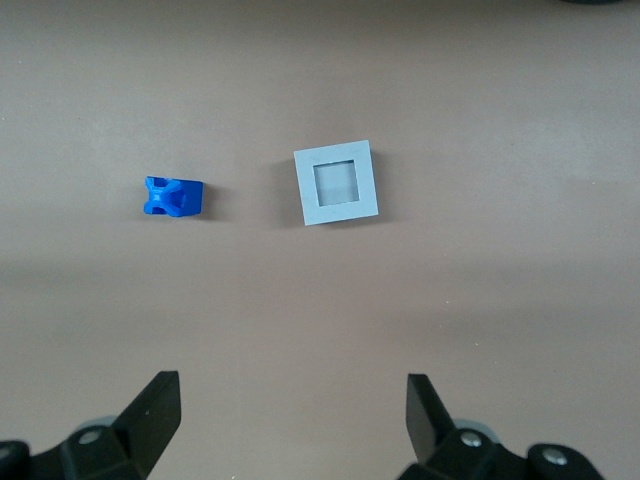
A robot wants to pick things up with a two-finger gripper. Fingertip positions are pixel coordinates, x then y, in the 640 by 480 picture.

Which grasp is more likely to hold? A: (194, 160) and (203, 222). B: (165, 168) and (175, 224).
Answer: B

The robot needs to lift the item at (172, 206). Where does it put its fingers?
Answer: [[162, 165], [172, 226]]

